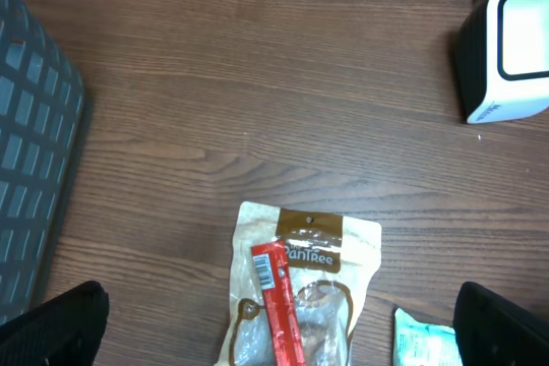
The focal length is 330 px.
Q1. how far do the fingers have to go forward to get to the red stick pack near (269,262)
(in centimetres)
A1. 18.6 centimetres

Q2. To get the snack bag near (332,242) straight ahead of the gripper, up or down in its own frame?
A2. down

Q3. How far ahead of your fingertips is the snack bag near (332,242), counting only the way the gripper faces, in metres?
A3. 0.210 metres

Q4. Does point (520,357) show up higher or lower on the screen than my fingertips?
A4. lower

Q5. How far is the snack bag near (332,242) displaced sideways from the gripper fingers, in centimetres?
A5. right: 5.8 centimetres

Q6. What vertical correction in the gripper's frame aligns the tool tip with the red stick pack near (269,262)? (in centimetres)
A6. down: 13.9 centimetres

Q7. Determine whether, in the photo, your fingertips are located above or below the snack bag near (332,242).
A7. below

